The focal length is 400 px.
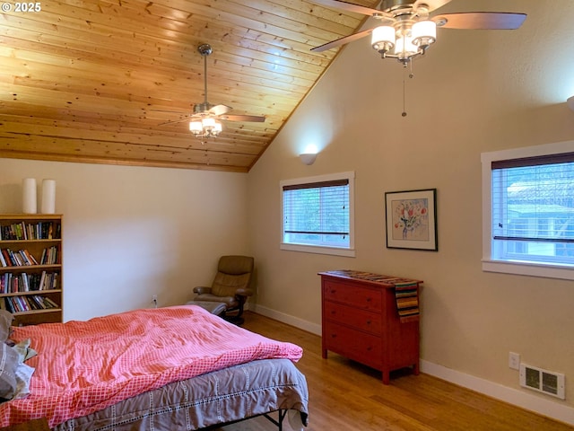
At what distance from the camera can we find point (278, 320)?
5664 mm

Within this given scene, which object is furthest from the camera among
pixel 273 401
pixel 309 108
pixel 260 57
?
pixel 309 108

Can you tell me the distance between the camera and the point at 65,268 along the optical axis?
4.91 metres

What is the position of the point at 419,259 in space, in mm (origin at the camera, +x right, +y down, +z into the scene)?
(1236, 407, 3760)

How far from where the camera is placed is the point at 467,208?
11.0ft

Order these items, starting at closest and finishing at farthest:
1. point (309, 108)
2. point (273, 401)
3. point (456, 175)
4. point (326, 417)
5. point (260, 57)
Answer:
point (273, 401) → point (326, 417) → point (456, 175) → point (260, 57) → point (309, 108)

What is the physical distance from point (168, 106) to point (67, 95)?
101 centimetres

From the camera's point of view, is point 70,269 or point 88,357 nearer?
point 88,357

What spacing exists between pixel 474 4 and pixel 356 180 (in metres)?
1.92

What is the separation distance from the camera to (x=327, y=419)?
9.50ft

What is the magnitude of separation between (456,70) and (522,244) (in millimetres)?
1558

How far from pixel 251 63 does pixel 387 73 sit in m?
1.44

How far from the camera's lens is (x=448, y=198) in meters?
3.51

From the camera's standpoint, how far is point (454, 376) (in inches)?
136

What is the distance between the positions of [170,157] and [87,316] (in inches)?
91.3

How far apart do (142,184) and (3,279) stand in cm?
193

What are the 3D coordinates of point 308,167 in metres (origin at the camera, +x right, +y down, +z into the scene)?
(0.27, -0.62, 5.19)

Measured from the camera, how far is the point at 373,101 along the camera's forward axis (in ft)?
13.8

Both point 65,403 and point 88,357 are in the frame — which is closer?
point 65,403

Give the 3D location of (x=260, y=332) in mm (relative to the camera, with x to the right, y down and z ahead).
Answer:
(-335, 1481, 5090)

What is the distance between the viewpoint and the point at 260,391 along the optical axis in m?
2.45

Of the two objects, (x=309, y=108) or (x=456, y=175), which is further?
(x=309, y=108)

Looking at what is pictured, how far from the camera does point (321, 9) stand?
154 inches
